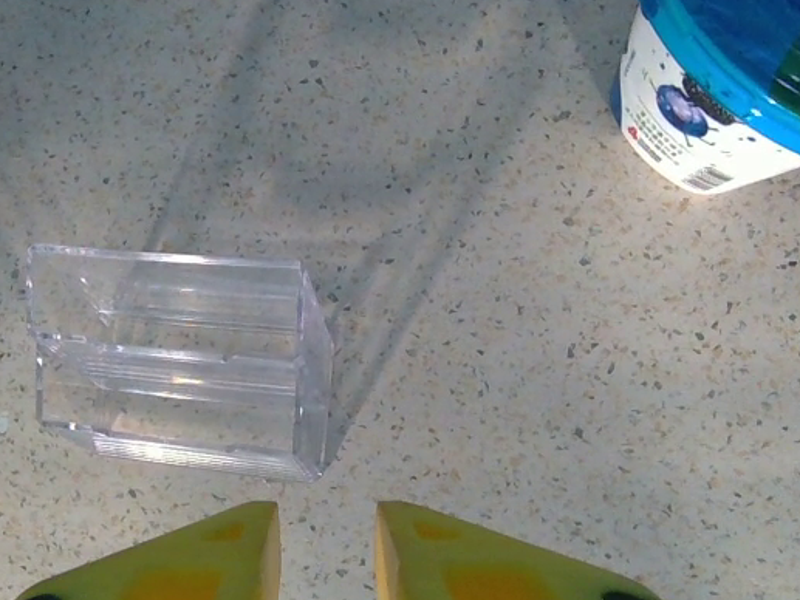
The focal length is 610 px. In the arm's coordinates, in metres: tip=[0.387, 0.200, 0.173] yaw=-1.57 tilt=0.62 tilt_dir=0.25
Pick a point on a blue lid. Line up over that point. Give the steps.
Blue lid: at (711, 70)
Where the gripper would land: (393, 444)
Offset right in the picture ≈ 0.089 m
Offset up in the picture ≈ 0.100 m
Picture right, in the arm's axes = (cos(yaw), sin(yaw)) = (cos(-1.57), sin(-1.57)) = (0.001, -1.000)
Picture up, in the arm's axes = (-sin(yaw), cos(yaw)) = (1.000, 0.001)
Move = offset right × picture right + offset up × picture up = 0.089 × (0.001, -1.000) + 0.100 × (1.000, 0.001) = (0.100, -0.089) m
Target = tip + move = (0.387, 0.200) + (0.100, -0.089) = (0.487, 0.111) m
Length of the move = √(0.100² + (-0.089)²) = 0.134 m
Lined up already (within 0.02 m)? 0.134 ≥ 0.02, so no
